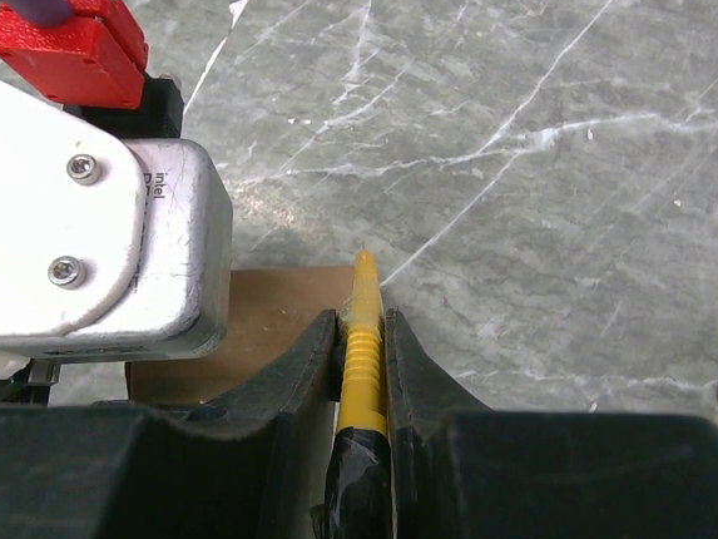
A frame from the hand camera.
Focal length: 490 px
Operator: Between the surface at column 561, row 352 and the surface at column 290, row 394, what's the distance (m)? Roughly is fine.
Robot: 0.28 m.
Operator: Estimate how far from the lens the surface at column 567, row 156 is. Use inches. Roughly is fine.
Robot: 13 in.
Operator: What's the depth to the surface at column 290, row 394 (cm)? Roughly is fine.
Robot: 9 cm.
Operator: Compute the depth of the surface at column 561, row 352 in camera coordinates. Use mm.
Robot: 325 mm.
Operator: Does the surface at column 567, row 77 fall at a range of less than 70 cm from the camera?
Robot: Yep.
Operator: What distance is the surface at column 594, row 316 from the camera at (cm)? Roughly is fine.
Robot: 33 cm.
